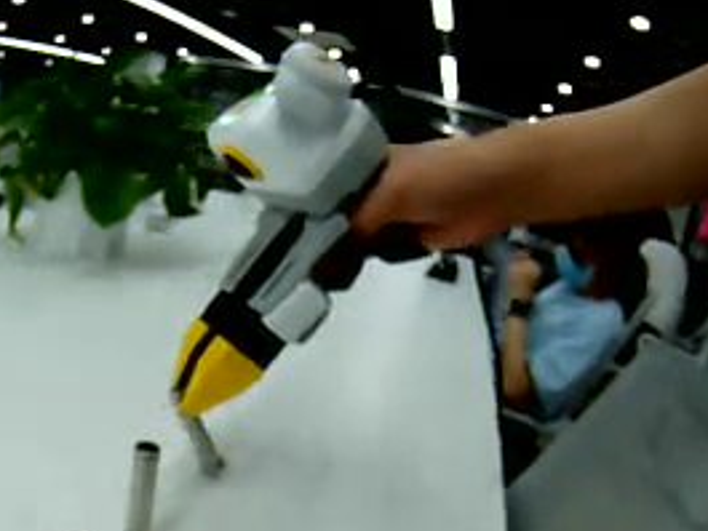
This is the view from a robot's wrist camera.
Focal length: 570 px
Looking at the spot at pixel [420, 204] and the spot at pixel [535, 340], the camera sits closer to the spot at pixel [420, 204].
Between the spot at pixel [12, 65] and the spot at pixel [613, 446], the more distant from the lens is the spot at pixel [12, 65].
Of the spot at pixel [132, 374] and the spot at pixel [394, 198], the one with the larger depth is the spot at pixel [132, 374].
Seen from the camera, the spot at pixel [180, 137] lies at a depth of 73.5 cm.
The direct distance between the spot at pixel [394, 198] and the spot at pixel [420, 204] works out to 1.5 cm.
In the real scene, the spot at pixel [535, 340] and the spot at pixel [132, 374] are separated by 94.3 cm, point to point.
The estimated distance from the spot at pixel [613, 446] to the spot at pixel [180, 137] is 63.1 cm.
